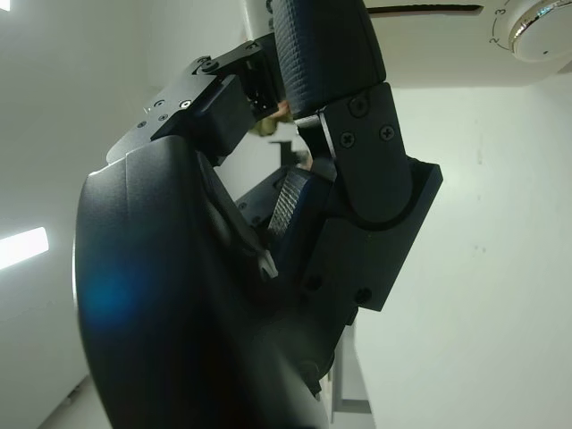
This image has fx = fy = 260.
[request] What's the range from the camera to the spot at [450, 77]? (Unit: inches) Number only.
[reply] 5.7
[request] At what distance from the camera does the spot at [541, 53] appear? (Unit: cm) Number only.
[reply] 11.2
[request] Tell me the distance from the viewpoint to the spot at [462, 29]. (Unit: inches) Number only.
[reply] 4.6
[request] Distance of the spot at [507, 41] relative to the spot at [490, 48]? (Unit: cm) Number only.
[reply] 0.7
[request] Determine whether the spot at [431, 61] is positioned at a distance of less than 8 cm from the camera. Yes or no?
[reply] No
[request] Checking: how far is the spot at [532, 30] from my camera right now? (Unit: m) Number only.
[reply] 0.103
